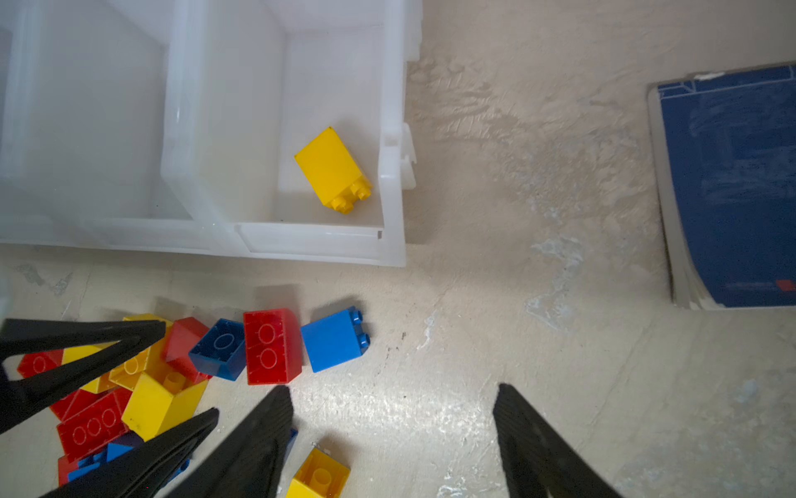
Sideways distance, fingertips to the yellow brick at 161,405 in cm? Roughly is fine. 17 to the left
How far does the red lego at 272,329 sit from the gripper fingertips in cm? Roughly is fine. 14
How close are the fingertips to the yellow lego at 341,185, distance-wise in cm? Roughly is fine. 13
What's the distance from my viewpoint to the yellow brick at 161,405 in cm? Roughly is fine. 20
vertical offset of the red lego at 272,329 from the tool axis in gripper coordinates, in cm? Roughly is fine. 5 down
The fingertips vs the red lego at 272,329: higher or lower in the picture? lower
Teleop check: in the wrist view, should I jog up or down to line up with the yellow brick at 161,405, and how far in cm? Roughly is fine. 10 down
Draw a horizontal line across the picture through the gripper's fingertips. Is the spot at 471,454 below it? yes
